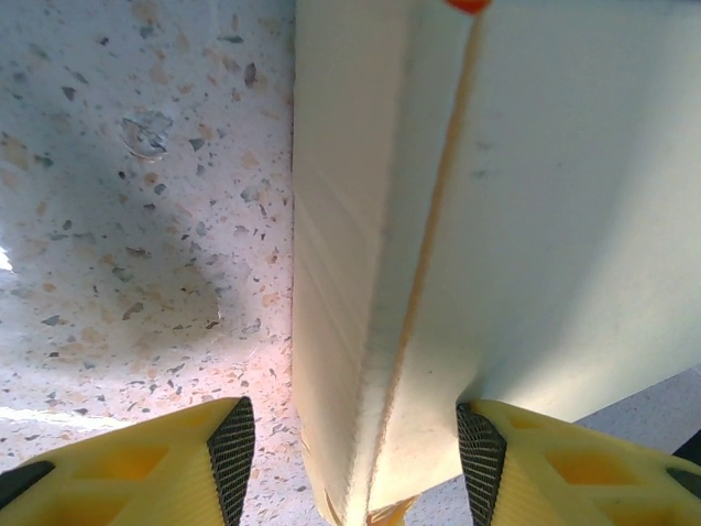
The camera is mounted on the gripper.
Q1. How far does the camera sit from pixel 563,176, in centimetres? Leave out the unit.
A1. 6.4

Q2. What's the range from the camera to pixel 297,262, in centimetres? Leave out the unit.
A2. 9.4

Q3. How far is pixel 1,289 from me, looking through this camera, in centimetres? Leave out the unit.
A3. 7.4

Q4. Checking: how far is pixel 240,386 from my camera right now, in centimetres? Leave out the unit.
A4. 11.3

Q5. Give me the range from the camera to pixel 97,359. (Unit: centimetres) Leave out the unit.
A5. 8.9

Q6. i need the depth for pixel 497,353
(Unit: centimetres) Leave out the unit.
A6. 8.5

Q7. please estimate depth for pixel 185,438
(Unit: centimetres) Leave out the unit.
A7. 7.0

